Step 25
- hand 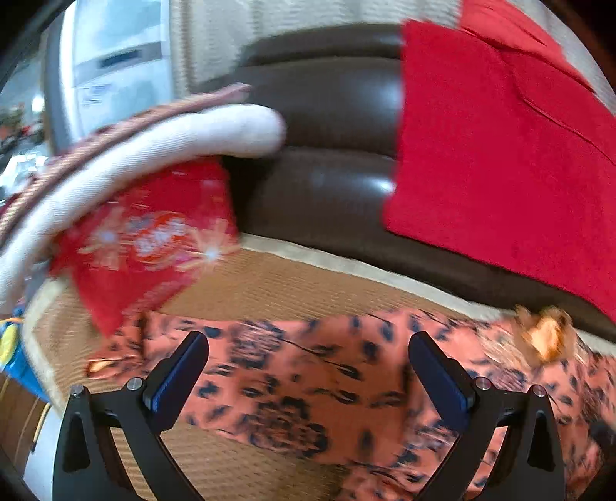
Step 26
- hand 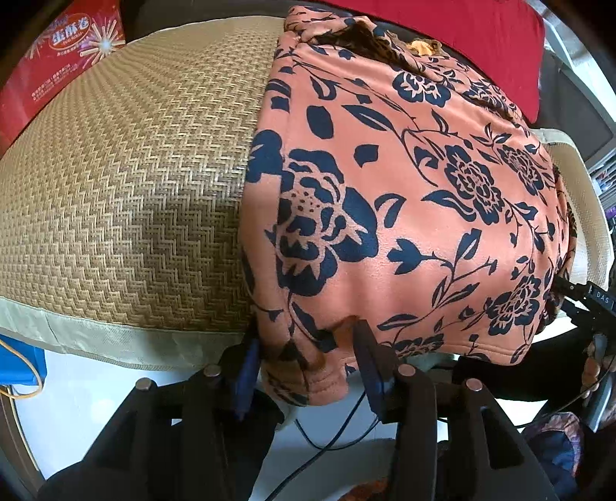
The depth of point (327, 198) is 10.0 cm.
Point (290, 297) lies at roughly 10.7 cm from the camera.
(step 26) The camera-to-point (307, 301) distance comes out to 10.7 cm.
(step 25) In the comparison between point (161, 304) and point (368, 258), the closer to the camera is point (161, 304).
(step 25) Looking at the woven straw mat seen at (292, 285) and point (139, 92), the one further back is point (139, 92).
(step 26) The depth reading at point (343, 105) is 12.1 cm.
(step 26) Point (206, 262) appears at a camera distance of 11.4 cm.
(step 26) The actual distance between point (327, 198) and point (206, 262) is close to 6.9 cm.
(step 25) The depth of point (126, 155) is 17.2 cm.
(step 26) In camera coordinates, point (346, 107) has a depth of 12.1 cm.
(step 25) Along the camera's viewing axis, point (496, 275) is 29.9 cm out.
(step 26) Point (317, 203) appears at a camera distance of 10.0 cm.
